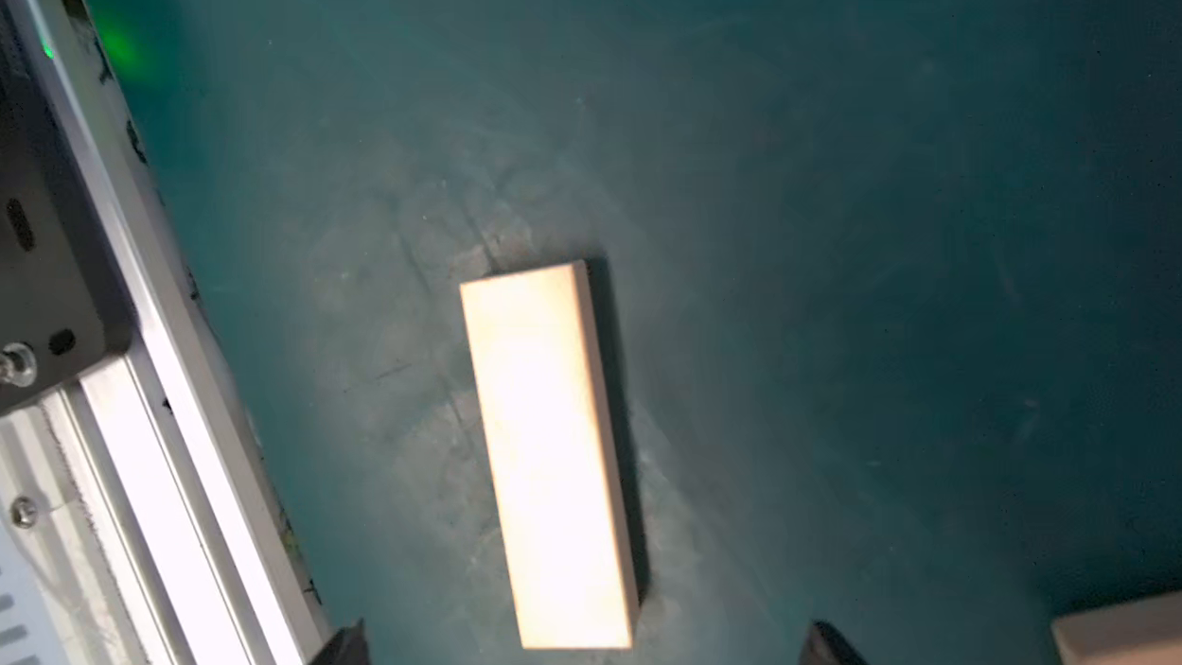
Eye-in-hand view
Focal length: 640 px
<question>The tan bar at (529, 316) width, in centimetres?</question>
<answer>About 3.2 centimetres, judging by the image.</answer>
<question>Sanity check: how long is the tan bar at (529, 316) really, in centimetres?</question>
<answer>Best guess, 9.1 centimetres.</answer>
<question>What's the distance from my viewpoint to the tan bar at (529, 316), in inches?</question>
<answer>I'd estimate 6.2 inches.</answer>
